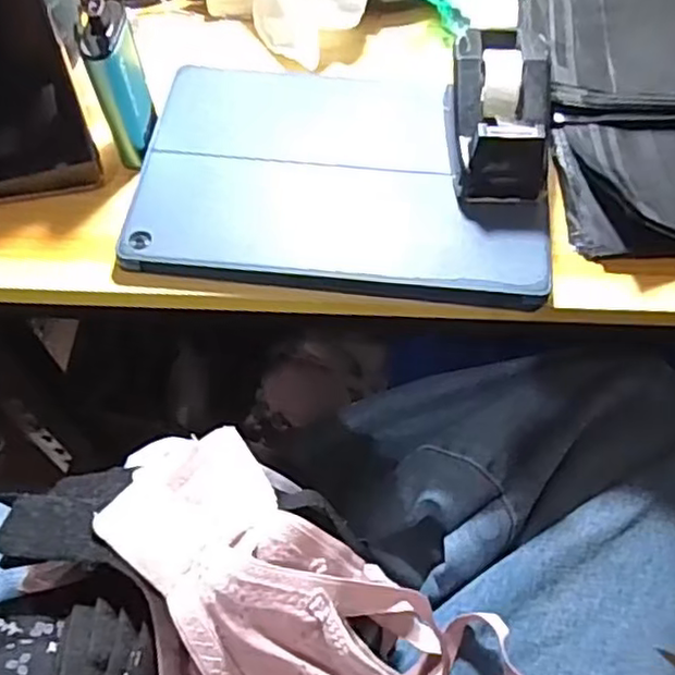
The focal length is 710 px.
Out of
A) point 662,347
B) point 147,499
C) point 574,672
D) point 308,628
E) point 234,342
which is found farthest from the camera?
point 234,342

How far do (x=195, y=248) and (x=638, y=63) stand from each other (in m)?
0.310

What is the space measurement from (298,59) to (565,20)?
0.178 meters

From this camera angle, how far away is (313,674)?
0.265 meters

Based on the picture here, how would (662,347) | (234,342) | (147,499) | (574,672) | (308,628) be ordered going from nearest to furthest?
(308,628)
(147,499)
(574,672)
(662,347)
(234,342)

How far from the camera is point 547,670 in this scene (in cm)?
40.9

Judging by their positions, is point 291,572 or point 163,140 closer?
point 291,572

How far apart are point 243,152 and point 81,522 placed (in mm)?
243

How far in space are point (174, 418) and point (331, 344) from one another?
0.257 metres

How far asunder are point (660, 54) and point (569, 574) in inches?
13.37

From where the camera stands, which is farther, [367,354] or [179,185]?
[367,354]

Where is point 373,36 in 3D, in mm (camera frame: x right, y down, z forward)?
(26, -212, 495)

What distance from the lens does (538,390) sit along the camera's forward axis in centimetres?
48.4

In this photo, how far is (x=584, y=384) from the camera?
47.5 cm

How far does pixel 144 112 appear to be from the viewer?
41.8 centimetres

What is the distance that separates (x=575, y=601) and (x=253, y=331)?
713 millimetres

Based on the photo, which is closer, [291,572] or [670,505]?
[291,572]

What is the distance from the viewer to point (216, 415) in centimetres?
105.1

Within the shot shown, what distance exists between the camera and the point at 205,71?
1.505ft

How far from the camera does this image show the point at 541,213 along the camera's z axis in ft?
1.309

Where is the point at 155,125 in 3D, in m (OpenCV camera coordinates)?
(-0.114, -0.132, 0.440)

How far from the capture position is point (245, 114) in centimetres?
45.2

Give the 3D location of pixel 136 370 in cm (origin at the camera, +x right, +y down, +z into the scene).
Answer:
(-29.8, 4.9, 105.1)
